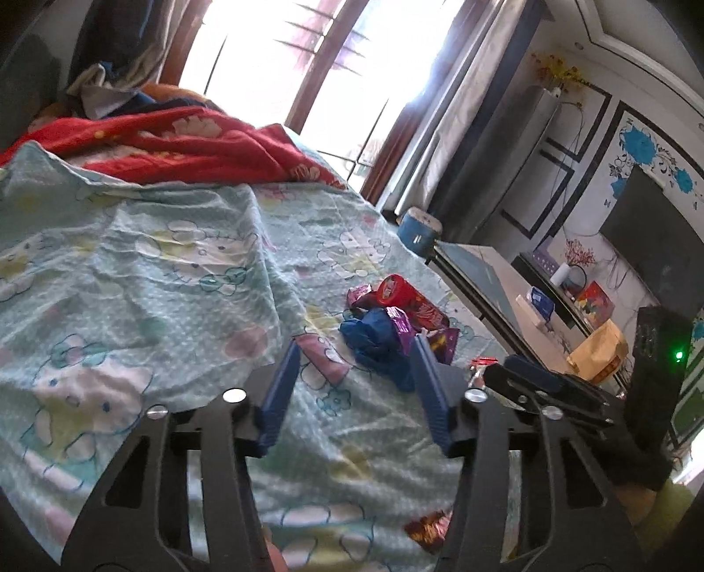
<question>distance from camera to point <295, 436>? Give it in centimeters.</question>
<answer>Approx. 14.3 cm.</answer>
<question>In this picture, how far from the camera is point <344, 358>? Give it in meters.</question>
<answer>Approx. 0.223 m.</answer>
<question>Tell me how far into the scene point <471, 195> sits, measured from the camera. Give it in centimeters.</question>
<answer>Approx. 213.5 cm.</answer>
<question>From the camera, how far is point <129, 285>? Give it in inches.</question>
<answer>Approx. 6.5 in.</answer>
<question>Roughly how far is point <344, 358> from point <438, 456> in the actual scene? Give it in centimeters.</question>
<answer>Approx. 11.6 cm.</answer>
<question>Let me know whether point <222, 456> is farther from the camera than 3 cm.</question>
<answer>Yes.</answer>
